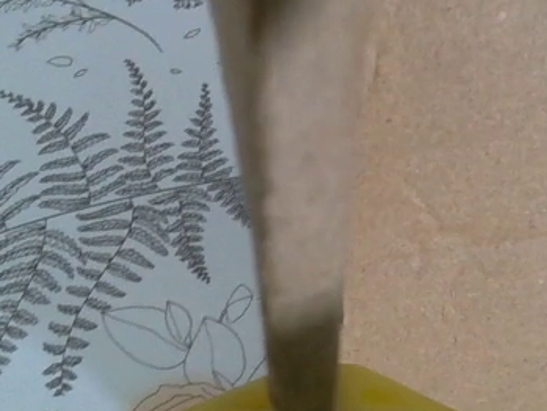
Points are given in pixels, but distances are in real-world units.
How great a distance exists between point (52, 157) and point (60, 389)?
0.221 ft

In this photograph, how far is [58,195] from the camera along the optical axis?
17.9cm

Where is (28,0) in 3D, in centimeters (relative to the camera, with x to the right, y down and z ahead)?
(-8.4, -7.1, 21.1)

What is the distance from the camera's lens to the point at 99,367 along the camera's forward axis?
0.519ft

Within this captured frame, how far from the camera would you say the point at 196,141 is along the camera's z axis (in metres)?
0.179

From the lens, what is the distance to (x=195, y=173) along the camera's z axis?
175mm

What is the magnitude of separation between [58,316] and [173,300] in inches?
1.22

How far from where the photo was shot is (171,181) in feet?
0.575

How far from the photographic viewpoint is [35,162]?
0.185m

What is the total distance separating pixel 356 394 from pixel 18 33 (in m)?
0.177

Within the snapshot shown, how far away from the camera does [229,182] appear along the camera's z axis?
6.78 inches

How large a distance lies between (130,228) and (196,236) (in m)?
0.019

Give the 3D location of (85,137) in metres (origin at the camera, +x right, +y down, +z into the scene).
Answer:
(-0.056, -0.021, 0.186)

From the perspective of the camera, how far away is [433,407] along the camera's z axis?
7.7 centimetres

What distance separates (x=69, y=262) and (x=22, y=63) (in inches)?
2.90

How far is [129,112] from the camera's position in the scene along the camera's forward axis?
0.613 ft

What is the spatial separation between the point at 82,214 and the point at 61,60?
0.056 meters

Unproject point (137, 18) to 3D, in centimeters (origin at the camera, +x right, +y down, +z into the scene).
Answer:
(-4.5, -6.2, 20.1)
